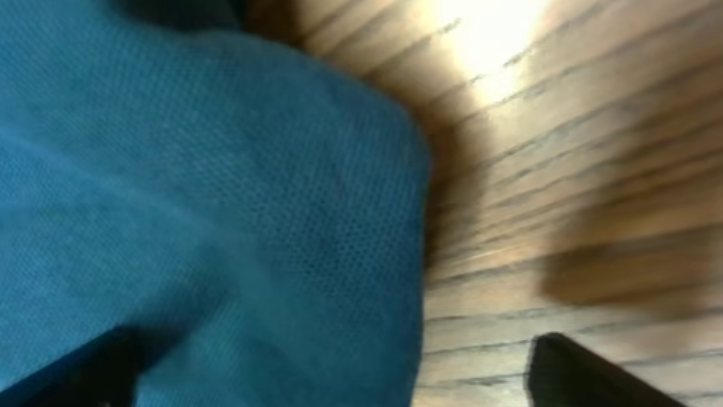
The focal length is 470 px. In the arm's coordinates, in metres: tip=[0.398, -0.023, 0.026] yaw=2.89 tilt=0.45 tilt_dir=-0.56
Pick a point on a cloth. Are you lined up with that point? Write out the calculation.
Cloth: at (63, 60)
Where the gripper would land: (331, 357)
Error right in the picture ≈ -0.043 m
Error up in the picture ≈ 0.057 m
Picture right, in the arm's axes = (cos(yaw), sin(yaw)) = (cos(2.89), sin(2.89)) = (-0.969, 0.249)
Picture up, in the arm's axes = (-sin(yaw), cos(yaw)) = (-0.249, -0.969)
Move = error right × picture right + error up × picture up = -0.043 × (-0.969, 0.249) + 0.057 × (-0.249, -0.969) = (0.027, -0.066) m
New position = tip + move = (0.398, -0.023) + (0.027, -0.066) = (0.425, -0.089) m
Distance to move = √(0.027² + (-0.066)²) = 0.071 m
Lined up (within 0.02 m)? 0.071 ≥ 0.02, so no
